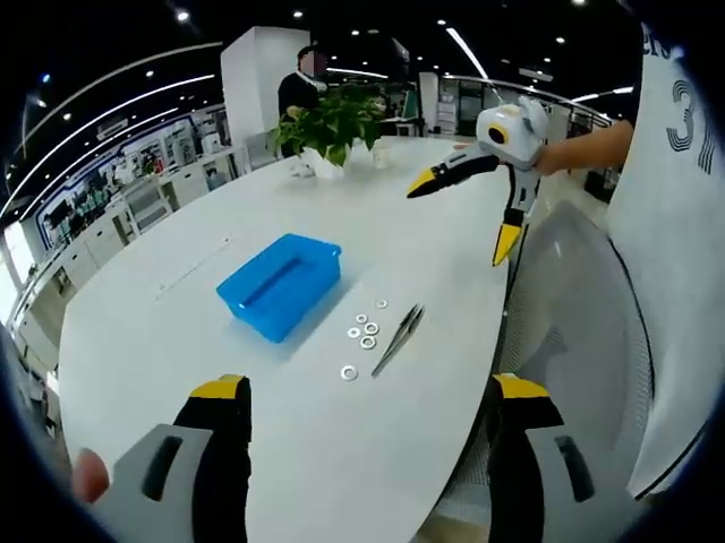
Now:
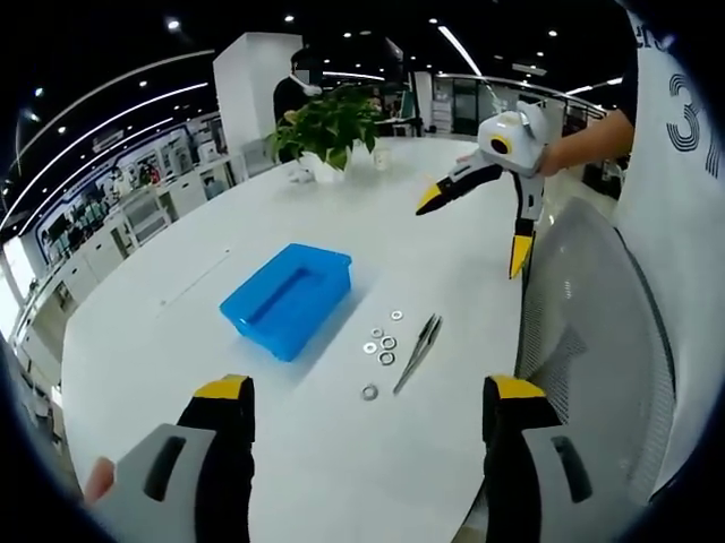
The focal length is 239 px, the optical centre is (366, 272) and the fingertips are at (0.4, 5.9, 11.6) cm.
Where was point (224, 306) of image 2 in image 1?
[221, 289]
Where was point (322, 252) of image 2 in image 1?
[315, 243]
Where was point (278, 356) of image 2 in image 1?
[268, 338]
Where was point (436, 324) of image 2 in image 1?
[418, 313]
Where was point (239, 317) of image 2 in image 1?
[235, 300]
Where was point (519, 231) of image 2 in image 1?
[507, 220]
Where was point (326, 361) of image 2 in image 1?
[313, 343]
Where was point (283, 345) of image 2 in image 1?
[274, 328]
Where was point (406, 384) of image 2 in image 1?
[385, 368]
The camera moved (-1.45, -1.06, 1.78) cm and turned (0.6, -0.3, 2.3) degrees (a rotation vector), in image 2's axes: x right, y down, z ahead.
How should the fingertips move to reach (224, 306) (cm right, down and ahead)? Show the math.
Match in image 1: (221, 289)
Lens distortion: too large to triangulate
Depth ~ 28.3 cm
Right of the camera ~ -19.3 cm
Down from the camera ~ 4.6 cm
Offset = (right, down, depth) - fingertips = (-19.3, 4.6, 28.3) - (0.4, 5.9, 11.6) = (-19.7, -1.3, 16.7) cm
Between the fingers? no
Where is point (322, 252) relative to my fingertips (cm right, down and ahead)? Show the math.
Match in image 1: (315, 243)
Lens distortion: small
Corrected for the turn = (315, 243) rotated by (-0.6, 0.3, -2.3) degrees = (315, 248)
Shift in x = 315 - 322 = -7 px, too small to triangulate
Depth ~ 35.9 cm
Right of the camera = (x - centre x) * depth / focal length = (322 - 366) * 35.9 / 239 = -6.6 cm
Down from the camera = (y - centre y) * depth / focal length = (252 - 272) * 35.9 / 239 = -3.0 cm
Offset = (right, down, depth) - fingertips = (-6.6, -3.0, 35.9) - (0.4, 5.9, 11.6) = (-7.0, -8.9, 24.3) cm
Between the fingers? no
